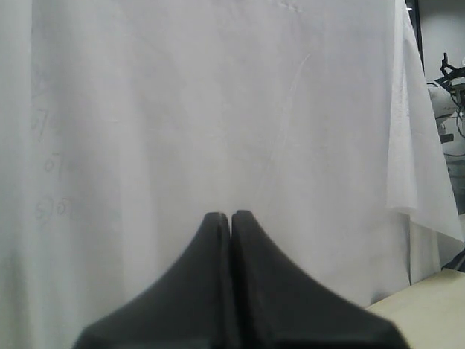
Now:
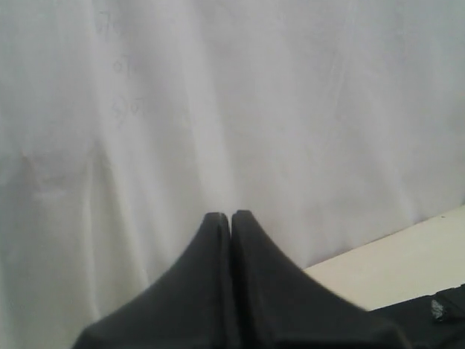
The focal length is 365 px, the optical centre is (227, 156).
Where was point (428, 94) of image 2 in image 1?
[346, 199]
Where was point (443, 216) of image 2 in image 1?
hidden
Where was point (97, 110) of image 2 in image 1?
[18, 213]
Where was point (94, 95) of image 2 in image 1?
[18, 197]
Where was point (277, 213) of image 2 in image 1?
hidden
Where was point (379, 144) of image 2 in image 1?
[302, 246]
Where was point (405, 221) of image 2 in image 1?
hidden
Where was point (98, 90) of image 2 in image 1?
[23, 191]
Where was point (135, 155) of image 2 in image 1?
[54, 260]
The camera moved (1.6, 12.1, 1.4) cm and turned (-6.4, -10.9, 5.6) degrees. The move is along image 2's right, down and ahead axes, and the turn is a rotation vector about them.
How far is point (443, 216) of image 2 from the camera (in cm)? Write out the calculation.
Match in image 1: hidden, so can't triangulate
Estimated depth ~ 89.1 cm
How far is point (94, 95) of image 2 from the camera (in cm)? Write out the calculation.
Match in image 1: (18, 197)
Lens distortion: small
Without the rotation = (18, 197) rotated by (6.4, 10.9, -5.6) degrees = (106, 169)
Shift in y = 169 - 95 = 74 px
Pixels from centre = 169 - 156 = 13 px
Depth = (focal length * move down - pixels from centre * move ahead) / shift = (365 * 12.1 - 13 * 1.4) / 74 = (4416.5 - 18.2) / 74 = 4398.3 / 74 = 59.4 cm
